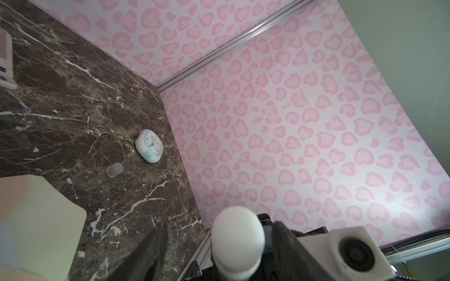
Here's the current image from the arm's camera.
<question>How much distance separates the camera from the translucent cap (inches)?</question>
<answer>14.4 in</answer>
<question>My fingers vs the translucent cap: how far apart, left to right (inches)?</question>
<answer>Left: 9.4 in</answer>
